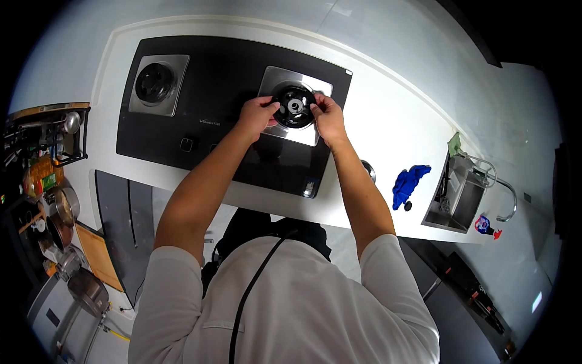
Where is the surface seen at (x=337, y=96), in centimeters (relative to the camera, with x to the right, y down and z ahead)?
(15.9, -27.9, 48.6)

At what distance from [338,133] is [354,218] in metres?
0.200

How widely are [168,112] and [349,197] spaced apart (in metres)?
0.555

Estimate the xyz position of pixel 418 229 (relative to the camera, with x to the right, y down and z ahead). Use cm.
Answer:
(68.2, 19.5, 73.9)

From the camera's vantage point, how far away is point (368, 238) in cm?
35.1

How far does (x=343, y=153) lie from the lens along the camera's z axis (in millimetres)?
402

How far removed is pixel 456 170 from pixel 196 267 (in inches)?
55.80

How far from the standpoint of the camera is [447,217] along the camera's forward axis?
96.5 centimetres

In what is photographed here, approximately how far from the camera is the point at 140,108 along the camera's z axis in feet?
1.382

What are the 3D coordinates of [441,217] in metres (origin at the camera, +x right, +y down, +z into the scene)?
(1.121, 0.190, 0.955)

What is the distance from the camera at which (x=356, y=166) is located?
38.9 cm

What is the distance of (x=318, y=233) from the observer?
74.4 centimetres

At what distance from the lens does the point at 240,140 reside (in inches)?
14.76

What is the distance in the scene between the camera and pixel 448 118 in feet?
1.735

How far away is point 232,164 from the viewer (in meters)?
0.371
